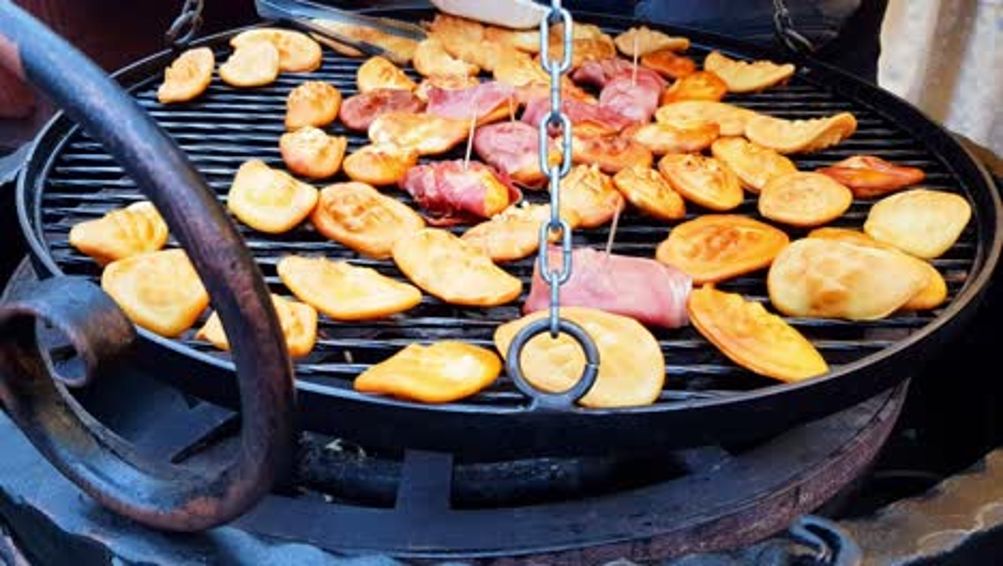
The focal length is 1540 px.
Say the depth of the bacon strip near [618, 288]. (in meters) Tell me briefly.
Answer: Approximately 1.134m.
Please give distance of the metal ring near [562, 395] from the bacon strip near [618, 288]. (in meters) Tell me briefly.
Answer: It's about 0.165m.
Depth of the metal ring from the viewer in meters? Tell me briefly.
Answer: 0.991m.
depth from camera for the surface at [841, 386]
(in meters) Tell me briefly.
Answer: Roughly 1.044m from the viewpoint.
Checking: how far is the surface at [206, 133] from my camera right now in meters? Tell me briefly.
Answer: Roughly 1.416m from the viewpoint.
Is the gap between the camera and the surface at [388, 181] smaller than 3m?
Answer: Yes.
